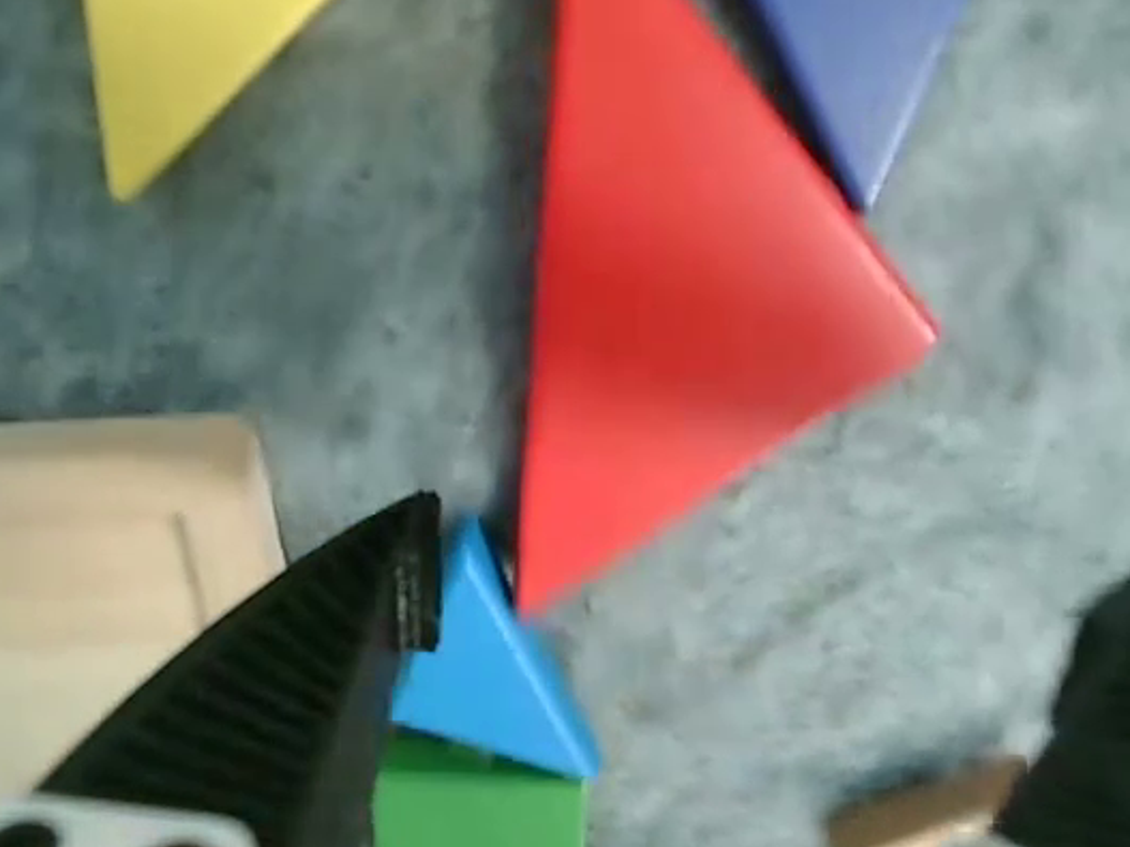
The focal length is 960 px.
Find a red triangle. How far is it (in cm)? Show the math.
Pixel: (719, 305)
Opposite edges: (540, 238), (887, 262)
Size in pixels = sqrt((887 - 540)^2 + (262 - 238)^2) = 348 px
Actual size ≈ 4.0 cm
Depth = focal length * actual size / size in pixels = 960 * 4.0 / 348 = 11.0 cm
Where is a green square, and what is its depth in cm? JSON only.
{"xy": [457, 803], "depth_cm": 15.6}
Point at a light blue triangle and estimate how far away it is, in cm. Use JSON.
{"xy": [489, 691], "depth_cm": 14.2}
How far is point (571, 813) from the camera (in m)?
0.156
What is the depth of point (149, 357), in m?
0.127
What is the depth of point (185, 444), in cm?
12.6
